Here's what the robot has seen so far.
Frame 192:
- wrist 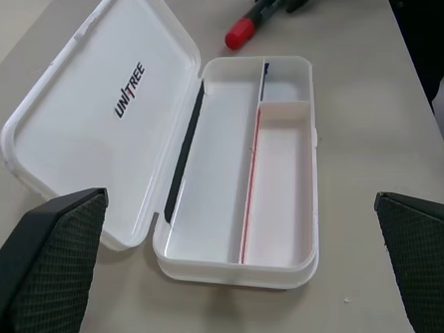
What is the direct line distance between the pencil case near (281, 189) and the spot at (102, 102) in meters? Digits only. 0.122
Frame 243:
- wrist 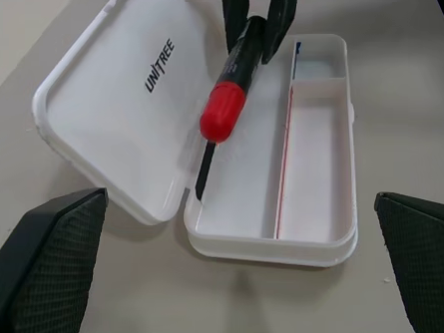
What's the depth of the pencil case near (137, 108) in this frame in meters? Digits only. 0.231
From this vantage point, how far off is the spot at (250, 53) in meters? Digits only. 0.234
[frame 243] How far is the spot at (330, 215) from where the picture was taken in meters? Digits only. 0.219
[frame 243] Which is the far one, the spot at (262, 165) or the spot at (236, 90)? spot at (262, 165)
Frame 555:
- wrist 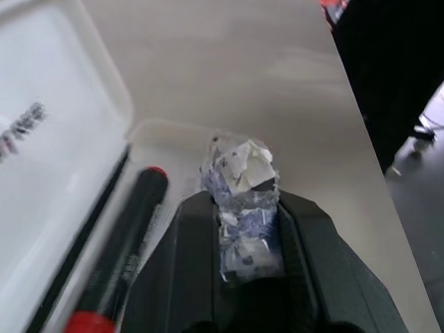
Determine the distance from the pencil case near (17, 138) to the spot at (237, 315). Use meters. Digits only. 0.136
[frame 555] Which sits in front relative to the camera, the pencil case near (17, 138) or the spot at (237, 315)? spot at (237, 315)
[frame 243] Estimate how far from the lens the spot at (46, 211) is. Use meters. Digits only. 0.078
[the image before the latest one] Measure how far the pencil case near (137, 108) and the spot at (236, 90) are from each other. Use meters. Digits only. 0.061
